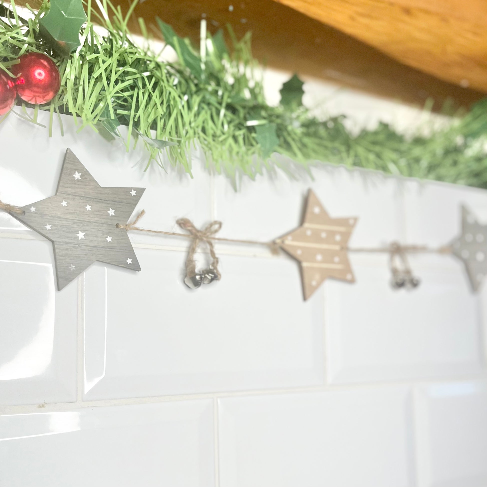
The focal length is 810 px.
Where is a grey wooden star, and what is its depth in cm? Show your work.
Location: (84, 222)
Opposite edges: (65, 153), (114, 265)
Size in the image = √((114 − 65)² + (265 − 153)²) = 122 px
Real size ≈ 7.5 cm
Distance from the camera = focal length × real size / size in the image = 810 × 7.5 / 122 = 49.8 cm
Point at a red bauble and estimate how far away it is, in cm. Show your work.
Location: (36, 78)
Opposite edges: (27, 53), (45, 102)
Size in the image = √((45 − 27)² + (102 − 53)²) = 52 px
Real size ≈ 3.1 cm
Distance from the camera = focal length × real size / size in the image = 810 × 3.1 / 52 = 48.3 cm
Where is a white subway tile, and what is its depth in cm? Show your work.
Location: (198, 328)
Opposite edges: (85, 330), (321, 326)
Size in the image = √((321 − 85)² + (330 − 326)²) = 236 px
Real size ≈ 15.7 cm
Distance from the camera = focal length × real size / size in the image = 810 × 15.7 / 236 = 53.9 cm
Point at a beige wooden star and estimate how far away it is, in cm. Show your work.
Location: (320, 246)
Opposite edges: (310, 189), (310, 296)
Size in the image = 296 − 189 = 107 px
Real size ≈ 7.9 cm
Distance from the camera = focal length × real size / size in the image = 810 × 7.9 / 107 = 59.8 cm
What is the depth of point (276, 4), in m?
0.56
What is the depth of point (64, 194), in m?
0.49
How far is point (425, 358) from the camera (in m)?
0.65
